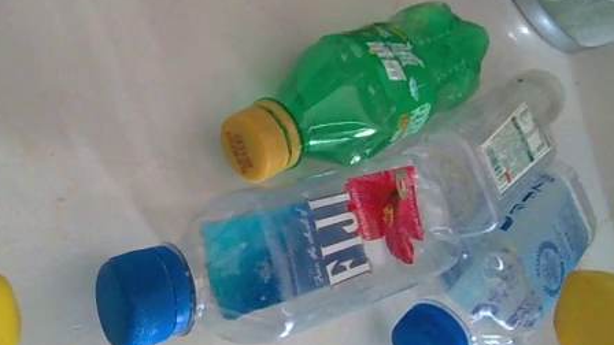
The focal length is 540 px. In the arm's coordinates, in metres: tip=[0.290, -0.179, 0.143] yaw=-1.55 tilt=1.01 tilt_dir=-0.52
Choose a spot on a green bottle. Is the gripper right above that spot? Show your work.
Green bottle: at (362, 91)
Going straight down, the gripper lands at: (57, 304)
Error right in the picture ≈ 0.100 m
Error up in the picture ≈ 0.085 m
Picture right, in the arm's axes = (cos(yaw), sin(yaw)) = (cos(-1.55), sin(-1.55)) = (0.021, -1.000)
Picture up, in the arm's axes = (-sin(yaw), cos(yaw)) = (1.000, 0.021)
Move = error right × picture right + error up × picture up = 0.100 × (0.021, -1.000) + 0.085 × (1.000, 0.021) = (0.087, -0.098) m
Goal = tip + move = (0.290, -0.179) + (0.087, -0.098) = (0.377, -0.277) m
Length of the move = √(0.087² + (-0.098)²) = 0.131 m
Lined up (within 0.02 m)? 0.131 ≥ 0.02, so no
